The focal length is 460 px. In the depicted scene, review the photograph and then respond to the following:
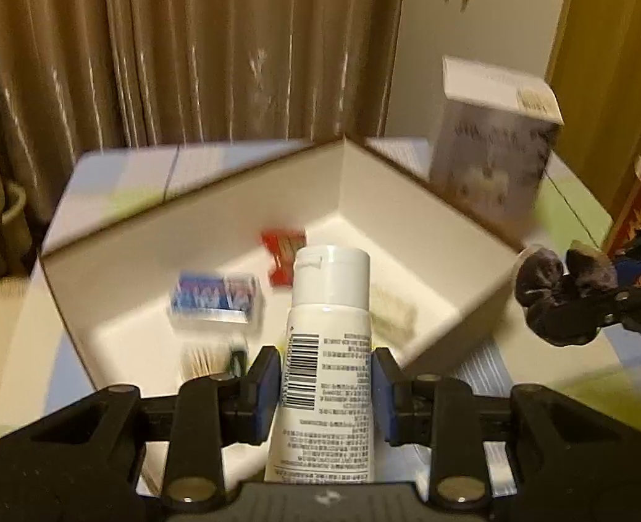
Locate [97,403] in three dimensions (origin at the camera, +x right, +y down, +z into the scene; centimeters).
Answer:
(-4.8, 3.0, 8.7)

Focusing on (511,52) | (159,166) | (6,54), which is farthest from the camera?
(6,54)

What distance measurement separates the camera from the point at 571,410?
0.260 feet

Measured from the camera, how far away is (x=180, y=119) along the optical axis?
59.05 inches

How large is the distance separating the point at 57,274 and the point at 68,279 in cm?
1.3

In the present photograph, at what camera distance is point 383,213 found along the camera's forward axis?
0.50 meters

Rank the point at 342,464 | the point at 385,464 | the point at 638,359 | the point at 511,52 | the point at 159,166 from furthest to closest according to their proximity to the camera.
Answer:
the point at 511,52, the point at 159,166, the point at 638,359, the point at 385,464, the point at 342,464

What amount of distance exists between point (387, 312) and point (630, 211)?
0.32 m

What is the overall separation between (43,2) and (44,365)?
126.4cm

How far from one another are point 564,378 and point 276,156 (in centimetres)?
36.5

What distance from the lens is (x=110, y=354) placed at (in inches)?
15.71

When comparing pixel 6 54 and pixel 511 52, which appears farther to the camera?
pixel 6 54

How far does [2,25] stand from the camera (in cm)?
106.2

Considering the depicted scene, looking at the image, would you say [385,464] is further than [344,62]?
No

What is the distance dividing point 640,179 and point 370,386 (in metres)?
0.46

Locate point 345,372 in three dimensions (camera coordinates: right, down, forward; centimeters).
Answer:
(0.8, 3.4, 14.1)

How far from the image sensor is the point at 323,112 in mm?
1591

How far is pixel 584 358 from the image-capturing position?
425mm

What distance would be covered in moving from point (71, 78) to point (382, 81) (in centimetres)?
106.8

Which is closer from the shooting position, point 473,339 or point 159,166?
point 473,339

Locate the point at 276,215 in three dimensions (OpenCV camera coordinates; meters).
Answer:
(-0.048, -0.049, 0.497)

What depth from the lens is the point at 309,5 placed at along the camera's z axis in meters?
1.33

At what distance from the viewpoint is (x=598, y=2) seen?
584 mm
